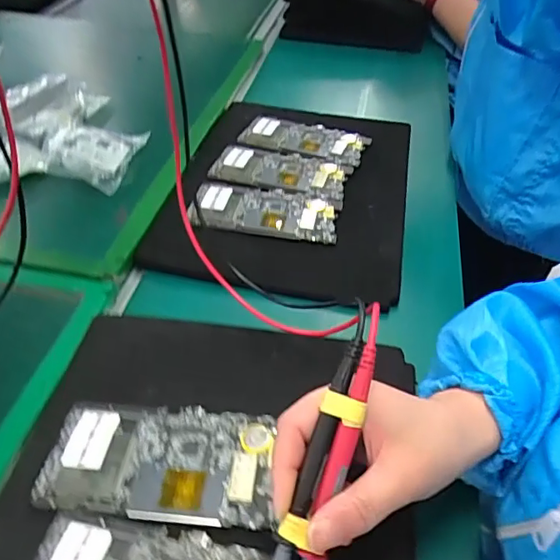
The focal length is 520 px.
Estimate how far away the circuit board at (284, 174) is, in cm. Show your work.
Endpoints: (214, 162), (345, 180)
Actual size: about 15.4 cm
Apparent size = sqrt((345 - 214)^2 + (180 - 162)^2) = 132 px
Depth = focal length * actual size / apparent size = 520 * 15.4 / 132 = 60.7 cm
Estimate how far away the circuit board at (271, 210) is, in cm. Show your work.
Endpoints: (190, 204), (335, 224)
Actual size: about 15.4 cm
Apparent size = sqrt((335 - 190)^2 + (224 - 204)^2) = 146 px
Depth = focal length * actual size / apparent size = 520 * 15.4 / 146 = 54.8 cm
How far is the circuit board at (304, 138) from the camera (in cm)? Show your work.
Endpoints: (246, 126), (363, 150)
Actual size: about 15.0 cm
Apparent size = sqrt((363 - 246)^2 + (150 - 126)^2) = 119 px
Depth = focal length * actual size / apparent size = 520 * 15.0 / 119 = 65.5 cm
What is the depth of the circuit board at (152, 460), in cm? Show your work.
Endpoints: (46, 458), (271, 476)
Actual size: about 14.2 cm
Apparent size = sqrt((271 - 46)^2 + (476 - 458)^2) = 226 px
Depth = focal length * actual size / apparent size = 520 * 14.2 / 226 = 32.7 cm
